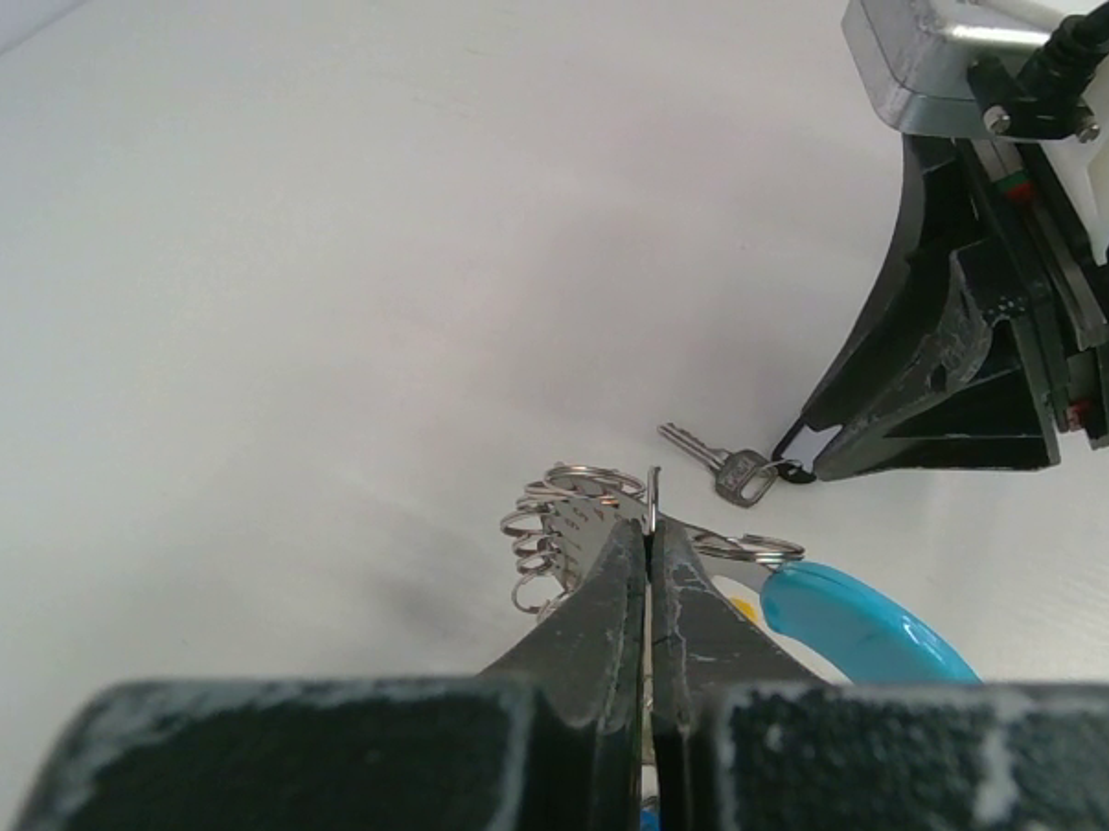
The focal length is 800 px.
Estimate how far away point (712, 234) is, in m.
0.40
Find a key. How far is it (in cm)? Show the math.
Pixel: (743, 469)
Edge pixels: (662, 436), (768, 489)
Size in the image = sqrt((768 - 662)^2 + (489 - 436)^2) = 119 px
Physical size: about 4.9 cm
Distance = focal length * physical size / size in the image = 800 * 4.9 / 119 = 32.9 cm
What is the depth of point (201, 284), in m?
0.38
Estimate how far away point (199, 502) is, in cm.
31.5
